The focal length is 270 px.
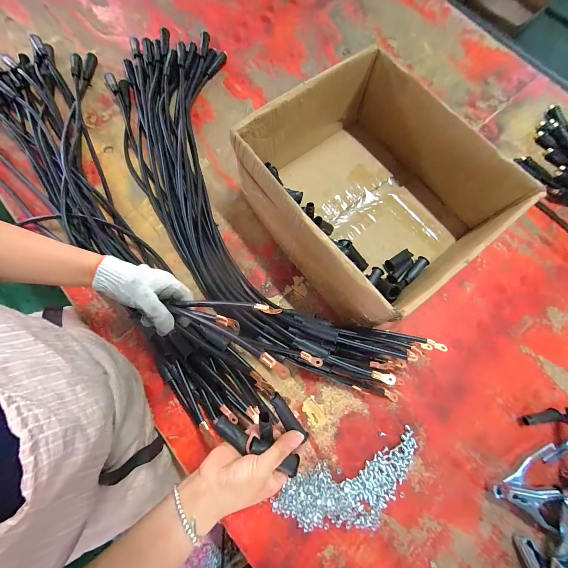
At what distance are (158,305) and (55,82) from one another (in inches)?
26.81

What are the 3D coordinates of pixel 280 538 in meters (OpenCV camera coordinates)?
(-0.006, 0.422, 0.439)

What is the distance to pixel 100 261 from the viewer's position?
0.37 m

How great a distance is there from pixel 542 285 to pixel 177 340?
74.3cm

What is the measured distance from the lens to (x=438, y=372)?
51.3 cm

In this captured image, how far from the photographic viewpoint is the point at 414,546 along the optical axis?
1.440ft

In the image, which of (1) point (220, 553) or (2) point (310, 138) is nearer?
(2) point (310, 138)

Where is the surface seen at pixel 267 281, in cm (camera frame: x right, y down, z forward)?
(-3.4, -0.5, 53.9)

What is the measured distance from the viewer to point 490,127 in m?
0.67

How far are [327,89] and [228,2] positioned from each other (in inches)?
22.88

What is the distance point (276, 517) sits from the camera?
1.461ft

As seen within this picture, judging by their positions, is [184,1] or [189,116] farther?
[184,1]

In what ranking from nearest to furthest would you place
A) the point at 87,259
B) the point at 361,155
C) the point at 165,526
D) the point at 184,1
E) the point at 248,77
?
1. the point at 165,526
2. the point at 87,259
3. the point at 361,155
4. the point at 248,77
5. the point at 184,1

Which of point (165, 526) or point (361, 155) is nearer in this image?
point (165, 526)

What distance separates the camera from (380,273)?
1.630 ft

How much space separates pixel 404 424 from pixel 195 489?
37.3 cm

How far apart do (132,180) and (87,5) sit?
59.4 cm

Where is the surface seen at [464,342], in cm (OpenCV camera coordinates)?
(35.8, 11.6, 52.7)

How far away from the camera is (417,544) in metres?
0.44

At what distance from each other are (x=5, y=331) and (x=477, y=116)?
3.154ft

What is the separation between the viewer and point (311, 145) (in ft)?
2.00

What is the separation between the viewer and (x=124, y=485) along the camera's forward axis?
1.218 ft

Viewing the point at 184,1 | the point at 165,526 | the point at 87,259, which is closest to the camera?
the point at 165,526
